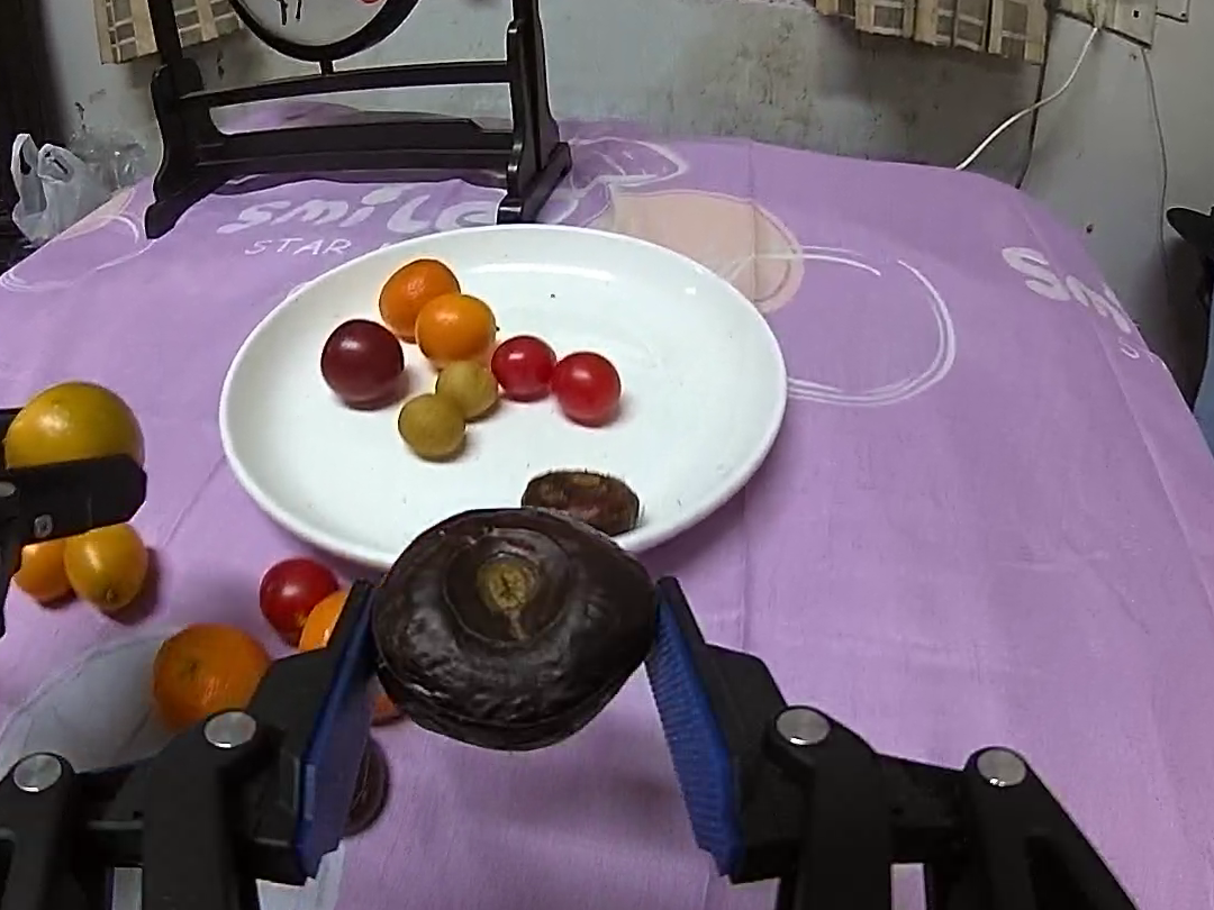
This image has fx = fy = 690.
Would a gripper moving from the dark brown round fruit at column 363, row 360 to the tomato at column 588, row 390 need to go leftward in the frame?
no
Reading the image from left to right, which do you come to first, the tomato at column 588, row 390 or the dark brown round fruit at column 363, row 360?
the dark brown round fruit
